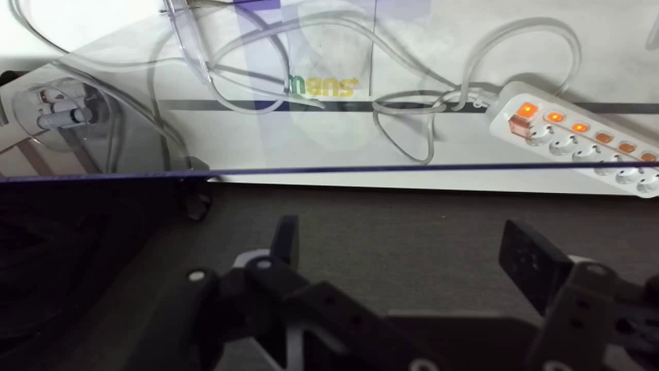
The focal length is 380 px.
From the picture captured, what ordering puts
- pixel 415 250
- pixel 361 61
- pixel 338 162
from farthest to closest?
pixel 338 162 → pixel 415 250 → pixel 361 61

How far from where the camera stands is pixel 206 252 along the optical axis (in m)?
0.642

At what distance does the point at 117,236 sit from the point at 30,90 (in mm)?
242

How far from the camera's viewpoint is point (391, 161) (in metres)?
0.653

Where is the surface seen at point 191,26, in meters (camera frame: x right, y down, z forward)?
(-0.195, -0.224, 0.524)

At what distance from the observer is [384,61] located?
1.756ft

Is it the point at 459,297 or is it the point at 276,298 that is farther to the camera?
the point at 459,297

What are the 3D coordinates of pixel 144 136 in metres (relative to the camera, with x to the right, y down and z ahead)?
(-0.302, -0.083, 0.611)

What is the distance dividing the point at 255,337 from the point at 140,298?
553mm

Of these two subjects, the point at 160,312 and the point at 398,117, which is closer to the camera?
the point at 160,312

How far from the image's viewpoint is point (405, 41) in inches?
20.40

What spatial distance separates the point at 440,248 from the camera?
2.038 feet

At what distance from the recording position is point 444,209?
26.84 inches

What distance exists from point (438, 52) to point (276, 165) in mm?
334

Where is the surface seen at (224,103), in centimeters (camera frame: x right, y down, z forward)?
(-17.3, -13.6, 61.3)

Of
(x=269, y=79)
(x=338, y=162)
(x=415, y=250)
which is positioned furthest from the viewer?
(x=338, y=162)

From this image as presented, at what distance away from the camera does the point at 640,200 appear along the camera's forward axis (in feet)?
2.190

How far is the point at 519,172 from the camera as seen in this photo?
0.652 meters

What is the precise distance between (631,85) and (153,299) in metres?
0.758

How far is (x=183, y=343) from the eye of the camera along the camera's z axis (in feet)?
0.270

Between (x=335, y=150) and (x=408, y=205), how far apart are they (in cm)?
17.2

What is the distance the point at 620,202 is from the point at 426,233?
352 mm

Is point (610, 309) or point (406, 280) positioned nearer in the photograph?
point (610, 309)
